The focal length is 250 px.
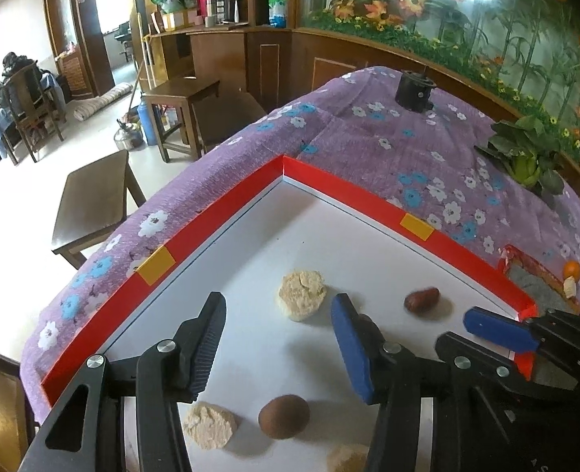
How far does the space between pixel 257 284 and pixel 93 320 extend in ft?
0.361

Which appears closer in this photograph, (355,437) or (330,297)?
(355,437)

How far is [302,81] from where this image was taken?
120.9 cm

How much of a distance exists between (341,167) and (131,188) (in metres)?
0.795

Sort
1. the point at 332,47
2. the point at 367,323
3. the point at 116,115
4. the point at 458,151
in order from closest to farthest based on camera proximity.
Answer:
1. the point at 367,323
2. the point at 458,151
3. the point at 332,47
4. the point at 116,115

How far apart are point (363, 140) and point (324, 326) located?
0.734ft

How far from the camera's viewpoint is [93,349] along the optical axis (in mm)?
112

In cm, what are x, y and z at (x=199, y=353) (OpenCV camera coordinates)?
(-3.0, 4.0, 7.4)

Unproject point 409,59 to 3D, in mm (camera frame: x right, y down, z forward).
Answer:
(557, -801, 841)

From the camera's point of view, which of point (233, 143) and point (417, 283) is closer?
point (417, 283)

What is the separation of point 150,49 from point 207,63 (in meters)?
0.610

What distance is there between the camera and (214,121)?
905 mm

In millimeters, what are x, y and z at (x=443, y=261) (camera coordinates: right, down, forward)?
(122, 20, 171)

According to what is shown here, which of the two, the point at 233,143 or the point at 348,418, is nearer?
the point at 348,418

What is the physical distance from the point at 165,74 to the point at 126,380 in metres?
2.050

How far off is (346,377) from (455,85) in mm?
1257

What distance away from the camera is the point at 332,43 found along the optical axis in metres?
0.955

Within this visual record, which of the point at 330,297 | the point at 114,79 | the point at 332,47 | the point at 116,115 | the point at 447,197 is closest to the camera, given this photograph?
the point at 330,297

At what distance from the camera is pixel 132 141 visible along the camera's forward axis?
1.409m

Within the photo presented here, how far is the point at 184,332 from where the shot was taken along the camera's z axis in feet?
0.271

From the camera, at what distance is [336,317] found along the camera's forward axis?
0.361 feet

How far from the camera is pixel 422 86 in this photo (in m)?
0.321

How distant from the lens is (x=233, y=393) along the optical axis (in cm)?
11.6
